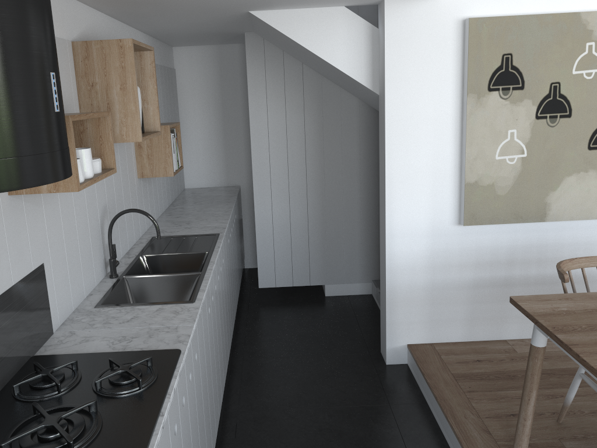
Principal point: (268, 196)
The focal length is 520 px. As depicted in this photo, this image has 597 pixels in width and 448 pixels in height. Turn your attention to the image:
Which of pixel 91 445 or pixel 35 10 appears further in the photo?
pixel 91 445

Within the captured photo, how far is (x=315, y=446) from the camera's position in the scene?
8.70 ft

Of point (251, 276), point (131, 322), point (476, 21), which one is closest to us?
point (131, 322)

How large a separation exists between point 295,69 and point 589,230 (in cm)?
240

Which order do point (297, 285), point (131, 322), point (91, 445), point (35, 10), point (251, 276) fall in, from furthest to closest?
1. point (251, 276)
2. point (297, 285)
3. point (131, 322)
4. point (91, 445)
5. point (35, 10)

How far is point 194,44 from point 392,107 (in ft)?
8.20

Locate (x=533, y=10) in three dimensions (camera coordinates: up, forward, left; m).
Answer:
(1.07, 2.97, -1.53)

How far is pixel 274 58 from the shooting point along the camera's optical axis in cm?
420

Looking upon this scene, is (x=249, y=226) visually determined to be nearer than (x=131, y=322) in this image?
No

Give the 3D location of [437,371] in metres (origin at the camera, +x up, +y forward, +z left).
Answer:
(-1.03, 3.04, -1.00)

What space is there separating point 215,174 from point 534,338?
363cm

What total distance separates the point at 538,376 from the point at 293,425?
130 cm

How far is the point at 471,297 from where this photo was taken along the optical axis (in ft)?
10.9

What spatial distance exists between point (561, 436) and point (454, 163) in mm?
1532

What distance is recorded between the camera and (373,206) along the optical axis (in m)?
4.43

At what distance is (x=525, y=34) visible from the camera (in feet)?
9.64

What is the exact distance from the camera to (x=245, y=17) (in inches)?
133

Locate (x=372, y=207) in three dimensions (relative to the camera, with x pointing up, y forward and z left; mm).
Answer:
(-95, 4433, -891)

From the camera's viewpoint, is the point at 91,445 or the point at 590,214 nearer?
the point at 91,445

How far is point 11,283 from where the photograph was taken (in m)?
1.77

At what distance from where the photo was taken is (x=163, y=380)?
1675mm

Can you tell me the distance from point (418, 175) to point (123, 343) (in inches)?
79.4

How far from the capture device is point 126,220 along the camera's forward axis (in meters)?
3.16
